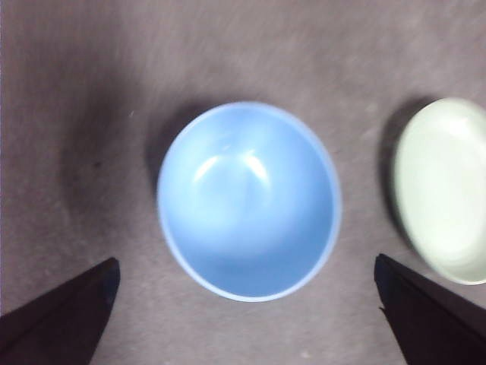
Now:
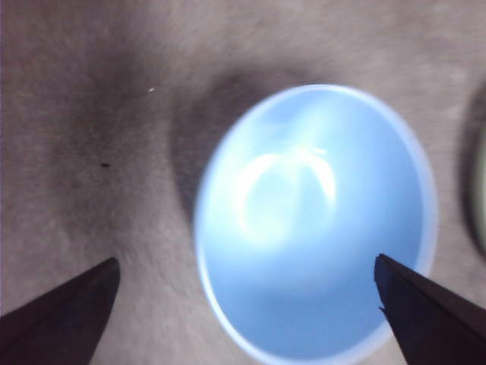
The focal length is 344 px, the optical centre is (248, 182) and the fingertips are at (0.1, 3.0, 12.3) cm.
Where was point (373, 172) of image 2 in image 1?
[297, 172]
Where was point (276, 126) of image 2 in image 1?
[220, 136]
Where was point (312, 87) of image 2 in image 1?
[240, 105]
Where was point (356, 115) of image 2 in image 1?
[278, 129]
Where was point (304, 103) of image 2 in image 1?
[237, 118]
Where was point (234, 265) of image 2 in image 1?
[194, 239]
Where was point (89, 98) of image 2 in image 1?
[86, 118]
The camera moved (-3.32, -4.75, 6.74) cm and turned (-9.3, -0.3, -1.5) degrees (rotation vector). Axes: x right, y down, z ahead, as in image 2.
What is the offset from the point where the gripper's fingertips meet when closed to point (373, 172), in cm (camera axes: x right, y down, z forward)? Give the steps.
Same point in image 1: (297, 172)
Lens distortion: small
With the camera's turn undone = (297, 172) rotated by (9.3, 0.3, 1.5) degrees = (301, 117)
Disparity in x = 301 - 373 = -72 px
Pixels from centre = 301 - 248 = 53 px
Depth = (focal length * move right - pixels from centre * move ahead) / disparity = (344 * (-3.32) - 53 * 6.74) / (-72) = (-1142.08 - 357.22) / (-72) = -1499.3 / (-72) = 20.8 cm
Right of the camera = (x - centre x) * depth / focal length = (373 - 248) * 20.8 / 344 = 7.6 cm
Down from the camera = (y - centre y) * depth / focal length = (172 - 182) * 20.8 / 344 = -0.6 cm
From the fingertips = (right, down, depth) - fingertips = (7.6, -0.6, 20.8) - (0.1, 3.0, 12.3) = (7.5, -3.6, 8.5) cm
Would closing now pinch that exact spot? no
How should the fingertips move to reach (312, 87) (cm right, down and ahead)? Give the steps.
Same point in image 1: (240, 105)
Lens distortion: small
With the camera's turn undone = (240, 105) rotated by (9.3, 0.3, 1.5) degrees = (244, 43)
Disparity in x = 244 - 312 = -68 px
Pixels from centre = 244 - 248 = -4 px
Depth = (focal length * move right - pixels from centre * move ahead) / disparity = (344 * (-3.32) - (-4) * 6.74) / (-68) = (-1142.08 - (-26.96)) / (-68) = -1115.12 / (-68) = 16.4 cm
Right of the camera = (x - centre x) * depth / focal length = (312 - 248) * 16.4 / 344 = 3.1 cm
Down from the camera = (y - centre y) * depth / focal length = (87 - 182) * 16.4 / 344 = -4.5 cm
From the fingertips = (right, down, depth) - fingertips = (3.1, -4.5, 16.4) - (0.1, 3.0, 12.3) = (3.0, -7.5, 4.1) cm
Would closing now pinch that exact spot? no
